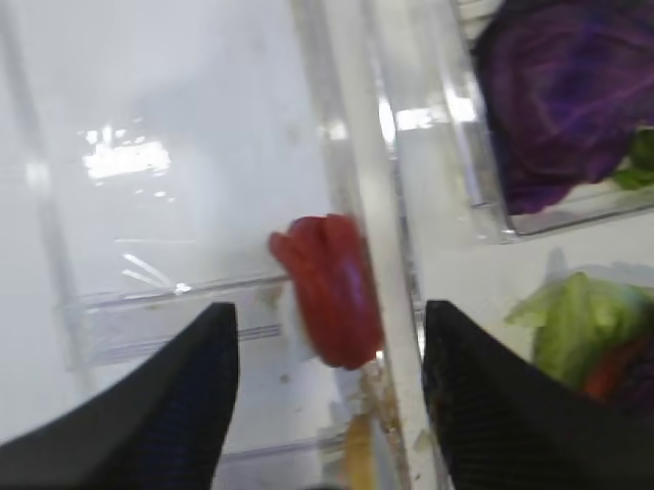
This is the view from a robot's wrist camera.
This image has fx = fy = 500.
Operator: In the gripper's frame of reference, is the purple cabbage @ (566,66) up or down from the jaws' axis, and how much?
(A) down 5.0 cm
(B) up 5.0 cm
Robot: B
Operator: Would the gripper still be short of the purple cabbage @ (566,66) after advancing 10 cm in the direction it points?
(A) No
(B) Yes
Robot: B
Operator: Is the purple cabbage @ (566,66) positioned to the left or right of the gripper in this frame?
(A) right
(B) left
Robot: A
